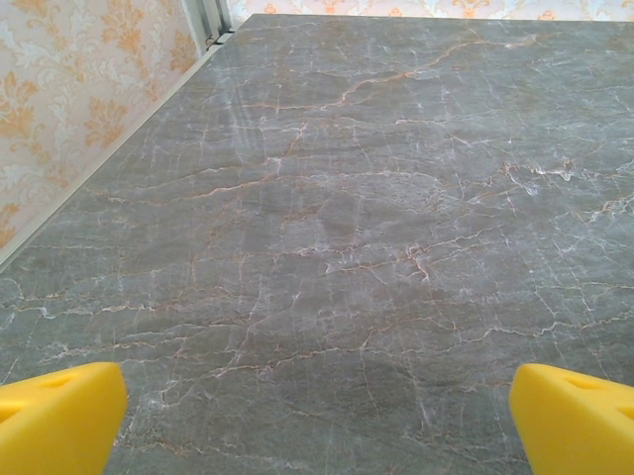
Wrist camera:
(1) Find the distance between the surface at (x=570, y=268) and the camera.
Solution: 185mm
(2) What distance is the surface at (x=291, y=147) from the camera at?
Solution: 268mm
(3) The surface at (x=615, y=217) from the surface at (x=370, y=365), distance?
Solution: 153mm
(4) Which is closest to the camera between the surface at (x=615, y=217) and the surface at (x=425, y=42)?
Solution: the surface at (x=615, y=217)
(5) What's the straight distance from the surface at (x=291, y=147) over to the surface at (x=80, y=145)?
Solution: 207mm
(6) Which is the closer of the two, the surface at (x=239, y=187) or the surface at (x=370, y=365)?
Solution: the surface at (x=370, y=365)
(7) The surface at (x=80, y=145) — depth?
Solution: 344mm
